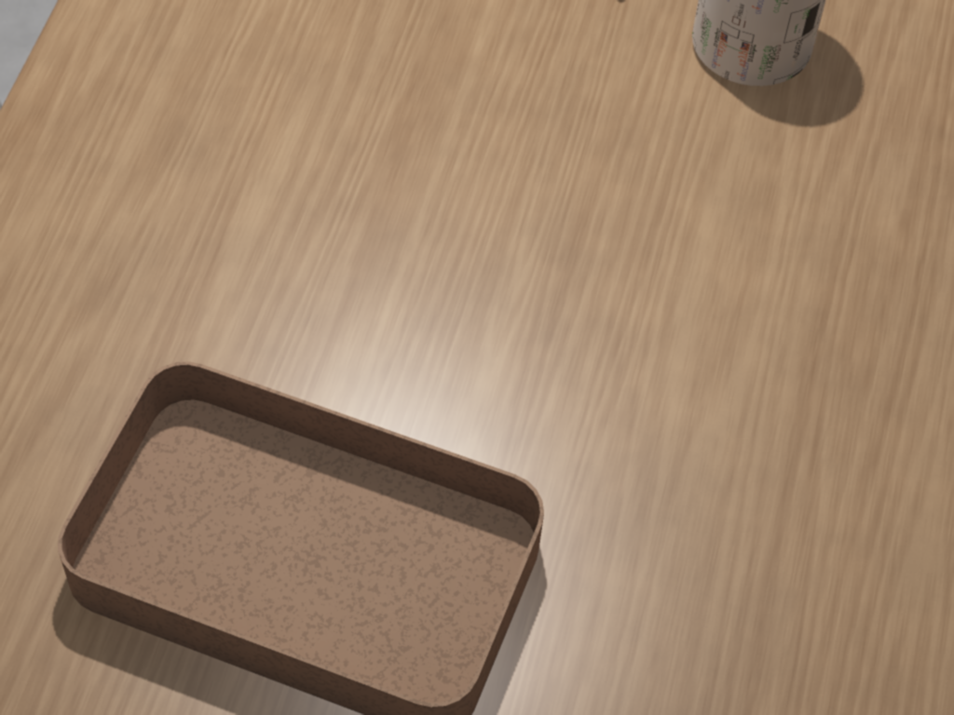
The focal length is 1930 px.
The z-distance from the camera to the tray at (303,545) is 107.0 centimetres.
The direct distance between the point at (218,593) and the tray at (303,545) works out to 5.4 centimetres.
Relative to the camera, the point at (244,414) sits at a depth of 111.3 centimetres.
The point at (281,452) lies at roughly 110.2 centimetres from the camera.
The depth of the point at (505,585) is 106.1 centimetres.
Between the point at (415,180) and the point at (218,593), the object deeper in the scene is the point at (415,180).
